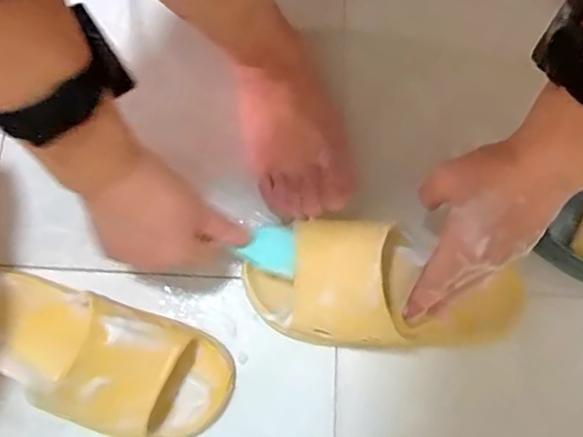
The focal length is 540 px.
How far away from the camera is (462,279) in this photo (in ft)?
1.385

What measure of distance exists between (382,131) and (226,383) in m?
0.342

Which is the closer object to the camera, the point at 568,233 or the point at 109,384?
the point at 109,384

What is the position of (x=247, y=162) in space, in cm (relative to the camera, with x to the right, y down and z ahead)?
(-4.0, -5.2, 48.7)

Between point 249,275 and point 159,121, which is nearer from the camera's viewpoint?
point 249,275

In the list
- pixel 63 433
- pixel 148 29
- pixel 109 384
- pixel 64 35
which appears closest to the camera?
pixel 64 35

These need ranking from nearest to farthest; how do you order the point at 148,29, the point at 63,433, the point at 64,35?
the point at 64,35 → the point at 63,433 → the point at 148,29

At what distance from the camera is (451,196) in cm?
39.4

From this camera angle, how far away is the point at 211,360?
455mm

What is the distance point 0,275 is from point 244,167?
234mm

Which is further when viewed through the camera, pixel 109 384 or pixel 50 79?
pixel 109 384

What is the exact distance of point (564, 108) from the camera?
0.319m

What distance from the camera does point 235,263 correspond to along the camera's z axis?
480mm

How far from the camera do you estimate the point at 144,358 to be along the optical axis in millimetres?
411

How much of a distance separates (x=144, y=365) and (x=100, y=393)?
0.123 ft

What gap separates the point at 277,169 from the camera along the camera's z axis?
47.7 centimetres

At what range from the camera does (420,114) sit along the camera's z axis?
0.625m

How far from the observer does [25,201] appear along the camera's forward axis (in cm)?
50.1

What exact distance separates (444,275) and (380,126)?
0.879ft

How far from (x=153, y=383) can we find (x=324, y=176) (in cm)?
21.5

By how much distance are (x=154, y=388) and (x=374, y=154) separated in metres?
0.359

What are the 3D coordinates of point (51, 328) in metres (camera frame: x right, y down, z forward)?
(-0.209, 0.095, 0.468)

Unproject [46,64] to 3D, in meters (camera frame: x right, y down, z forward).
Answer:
(-0.149, -0.093, 0.318)
